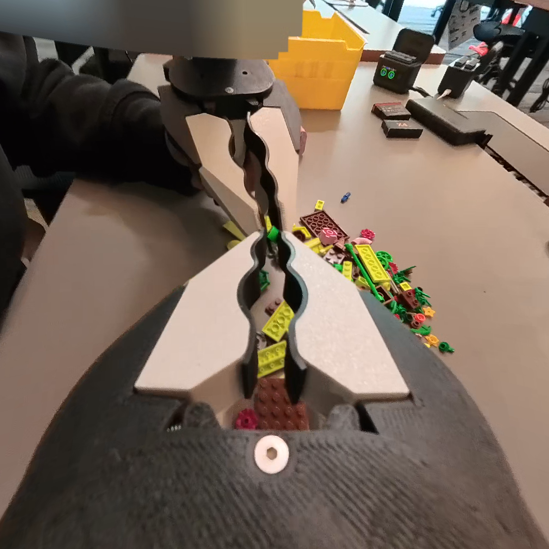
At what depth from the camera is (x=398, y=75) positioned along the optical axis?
0.539 meters

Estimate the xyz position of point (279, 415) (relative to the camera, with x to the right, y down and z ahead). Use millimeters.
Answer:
(3, 90, 188)

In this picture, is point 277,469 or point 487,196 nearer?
point 277,469

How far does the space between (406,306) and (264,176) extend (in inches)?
6.46

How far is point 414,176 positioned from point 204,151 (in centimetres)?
32.3

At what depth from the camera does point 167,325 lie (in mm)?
81

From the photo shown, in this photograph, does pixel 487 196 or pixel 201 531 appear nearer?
pixel 201 531

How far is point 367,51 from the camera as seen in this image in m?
0.664

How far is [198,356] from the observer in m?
0.073

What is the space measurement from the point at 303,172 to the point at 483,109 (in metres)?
0.449

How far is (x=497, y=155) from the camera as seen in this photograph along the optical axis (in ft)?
1.439

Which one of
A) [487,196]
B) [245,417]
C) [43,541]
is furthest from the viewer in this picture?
[487,196]

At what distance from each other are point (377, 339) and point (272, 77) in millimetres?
198

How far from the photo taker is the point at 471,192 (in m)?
0.366

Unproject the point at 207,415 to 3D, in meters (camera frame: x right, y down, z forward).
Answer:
(-0.014, 0.029, 0.060)

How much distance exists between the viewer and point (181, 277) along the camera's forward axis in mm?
255

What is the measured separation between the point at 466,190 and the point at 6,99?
0.518 metres

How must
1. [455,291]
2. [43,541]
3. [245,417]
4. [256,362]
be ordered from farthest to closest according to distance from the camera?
[455,291]
[245,417]
[256,362]
[43,541]

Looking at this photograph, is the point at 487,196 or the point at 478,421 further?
the point at 487,196

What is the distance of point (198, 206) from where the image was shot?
0.314 m

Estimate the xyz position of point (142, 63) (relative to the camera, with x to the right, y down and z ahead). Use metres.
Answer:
(-0.273, -0.435, 0.560)

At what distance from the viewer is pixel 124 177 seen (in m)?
0.328

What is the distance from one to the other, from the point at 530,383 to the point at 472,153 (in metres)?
0.357
